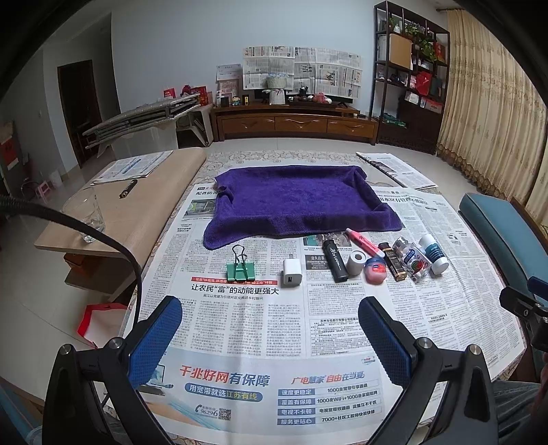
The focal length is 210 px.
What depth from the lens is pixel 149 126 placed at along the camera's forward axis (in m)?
1.125

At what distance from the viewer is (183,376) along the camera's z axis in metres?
0.202

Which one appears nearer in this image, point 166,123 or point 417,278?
point 417,278

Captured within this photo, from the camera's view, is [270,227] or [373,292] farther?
[270,227]

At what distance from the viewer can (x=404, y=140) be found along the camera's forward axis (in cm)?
204.5

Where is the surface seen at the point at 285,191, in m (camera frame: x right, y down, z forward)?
(0.034, -0.107, 0.478)

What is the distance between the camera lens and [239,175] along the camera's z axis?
1.653ft

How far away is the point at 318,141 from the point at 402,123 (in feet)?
3.886

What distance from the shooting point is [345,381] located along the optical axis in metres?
0.197

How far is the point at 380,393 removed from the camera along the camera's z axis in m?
0.177

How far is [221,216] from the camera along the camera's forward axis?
14.56 inches

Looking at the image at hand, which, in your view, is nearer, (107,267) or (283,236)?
(283,236)

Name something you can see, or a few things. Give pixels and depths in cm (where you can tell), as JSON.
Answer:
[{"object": "white charger", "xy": [292, 273], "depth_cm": 28.8}, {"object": "white tape roll", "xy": [356, 263], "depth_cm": 29.4}, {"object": "pink highlighter", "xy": [365, 242], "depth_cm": 34.8}, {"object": "wooden side bench", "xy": [113, 219], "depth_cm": 36.1}, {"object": "cable", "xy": [103, 236]}, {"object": "green binder clip", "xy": [240, 269], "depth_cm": 30.7}]

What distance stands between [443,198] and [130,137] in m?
1.861

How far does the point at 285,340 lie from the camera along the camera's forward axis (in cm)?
24.2

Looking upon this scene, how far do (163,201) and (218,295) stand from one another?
0.266m

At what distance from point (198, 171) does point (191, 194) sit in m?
0.140

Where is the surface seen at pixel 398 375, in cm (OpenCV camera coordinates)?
(5.0, 5.4, 5.8)
